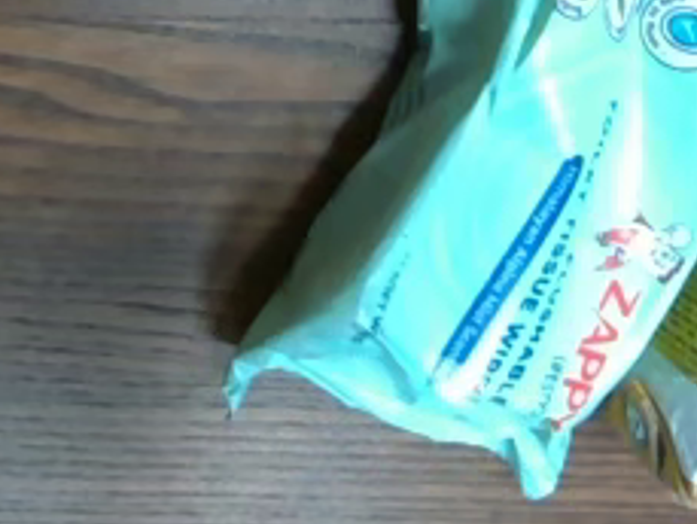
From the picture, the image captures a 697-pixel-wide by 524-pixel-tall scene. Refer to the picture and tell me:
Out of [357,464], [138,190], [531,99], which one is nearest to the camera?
[531,99]

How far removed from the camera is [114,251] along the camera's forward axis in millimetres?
195

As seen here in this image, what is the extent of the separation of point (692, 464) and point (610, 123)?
2.74 inches

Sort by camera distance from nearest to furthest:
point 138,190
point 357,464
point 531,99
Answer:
point 531,99 < point 138,190 < point 357,464

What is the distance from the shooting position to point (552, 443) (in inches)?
8.39

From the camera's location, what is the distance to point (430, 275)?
0.587ft

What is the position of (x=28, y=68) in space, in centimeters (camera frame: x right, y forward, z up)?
(-6.0, 17.7, 3.6)

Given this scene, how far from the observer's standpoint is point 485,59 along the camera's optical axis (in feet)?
0.550

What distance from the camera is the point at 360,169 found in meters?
0.188

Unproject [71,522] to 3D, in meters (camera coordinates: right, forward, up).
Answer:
(-0.061, 0.218, -0.057)

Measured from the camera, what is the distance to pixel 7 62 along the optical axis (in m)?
0.175

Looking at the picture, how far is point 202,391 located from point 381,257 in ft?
0.196

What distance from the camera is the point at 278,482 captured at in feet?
0.742

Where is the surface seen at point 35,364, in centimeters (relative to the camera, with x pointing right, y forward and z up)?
(-6.5, 20.1, -2.1)

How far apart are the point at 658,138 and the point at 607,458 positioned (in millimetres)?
94

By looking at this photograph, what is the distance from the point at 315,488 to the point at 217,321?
0.048 m

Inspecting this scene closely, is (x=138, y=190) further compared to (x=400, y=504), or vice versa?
(x=400, y=504)

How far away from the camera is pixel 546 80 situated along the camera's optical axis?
16.6cm

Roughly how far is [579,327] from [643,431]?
0.117 ft

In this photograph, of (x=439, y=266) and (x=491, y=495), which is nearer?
(x=439, y=266)

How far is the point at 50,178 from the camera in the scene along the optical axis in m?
0.186

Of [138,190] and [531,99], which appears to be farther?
[138,190]
